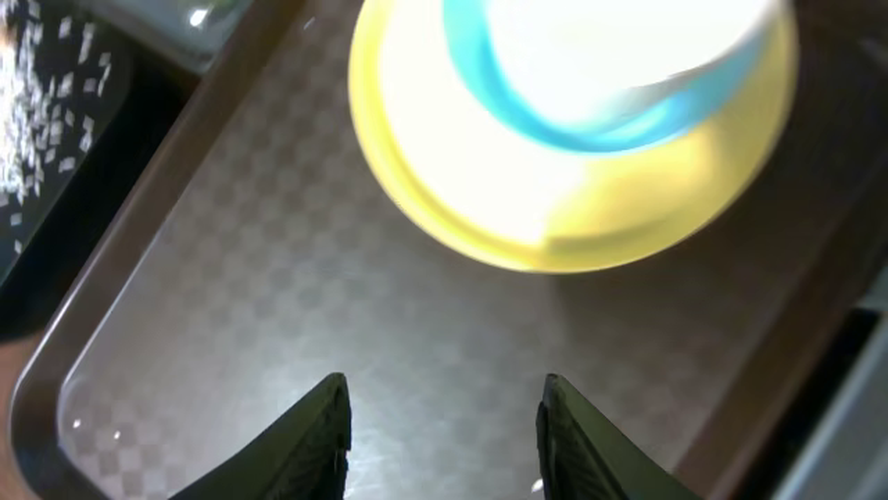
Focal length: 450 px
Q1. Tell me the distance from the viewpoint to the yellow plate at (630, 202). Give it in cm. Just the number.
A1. 19.7

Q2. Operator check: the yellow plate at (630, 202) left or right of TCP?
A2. right

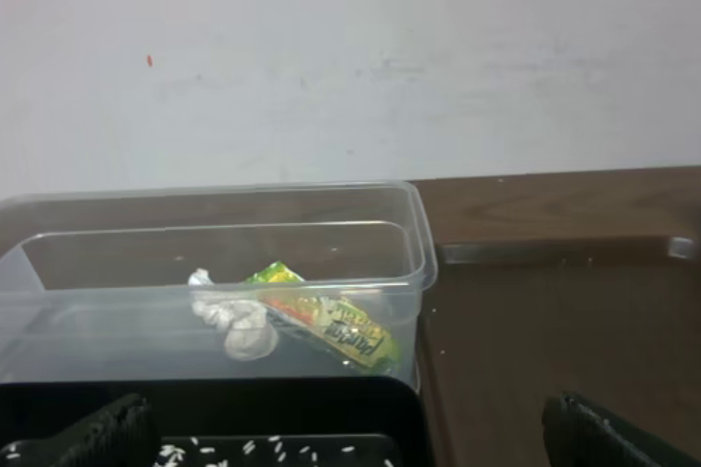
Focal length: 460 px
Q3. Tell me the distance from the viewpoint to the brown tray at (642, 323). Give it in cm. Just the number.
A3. 35.4

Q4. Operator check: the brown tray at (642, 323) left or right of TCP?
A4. right

